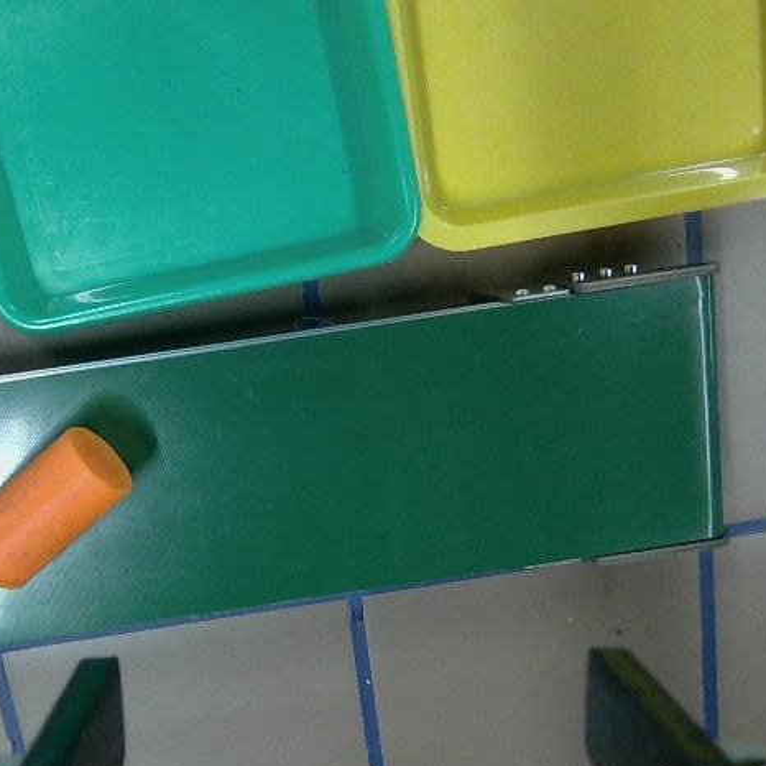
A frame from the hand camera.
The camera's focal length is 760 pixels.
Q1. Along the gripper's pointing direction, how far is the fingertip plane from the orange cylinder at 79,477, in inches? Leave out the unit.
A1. 8.8

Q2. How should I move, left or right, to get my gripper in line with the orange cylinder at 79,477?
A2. left

